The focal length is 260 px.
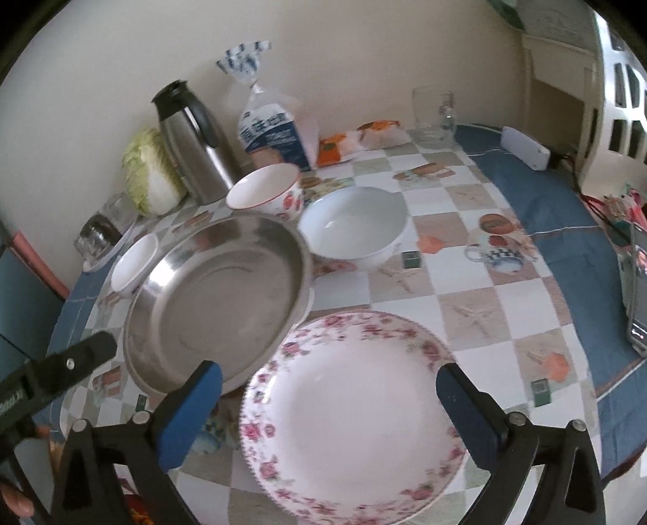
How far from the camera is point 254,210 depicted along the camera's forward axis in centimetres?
31.6

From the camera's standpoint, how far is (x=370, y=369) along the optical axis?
0.663 feet

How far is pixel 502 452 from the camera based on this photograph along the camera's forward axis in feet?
0.15

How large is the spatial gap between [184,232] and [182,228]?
0.080 feet

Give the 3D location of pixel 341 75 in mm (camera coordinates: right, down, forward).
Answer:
(36, -408, 448)

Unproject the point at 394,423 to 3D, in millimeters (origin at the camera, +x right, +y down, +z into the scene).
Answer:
(56, 125, 166)

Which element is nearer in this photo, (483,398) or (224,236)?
(483,398)

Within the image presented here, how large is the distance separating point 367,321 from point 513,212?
0.877 feet

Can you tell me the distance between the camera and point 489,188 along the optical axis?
32.5 cm

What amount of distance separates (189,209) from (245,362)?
44.8cm

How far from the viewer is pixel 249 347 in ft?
0.73

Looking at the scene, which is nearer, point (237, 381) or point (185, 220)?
point (237, 381)

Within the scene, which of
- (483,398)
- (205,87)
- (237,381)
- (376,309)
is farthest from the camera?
(205,87)

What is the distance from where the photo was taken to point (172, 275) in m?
0.30

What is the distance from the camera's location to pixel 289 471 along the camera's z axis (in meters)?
0.15

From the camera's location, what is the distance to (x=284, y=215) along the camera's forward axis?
34.4 centimetres

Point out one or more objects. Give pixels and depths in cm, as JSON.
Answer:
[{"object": "floral plate", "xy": [352, 403], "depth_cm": 18.7}]

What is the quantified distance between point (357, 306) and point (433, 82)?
531 millimetres
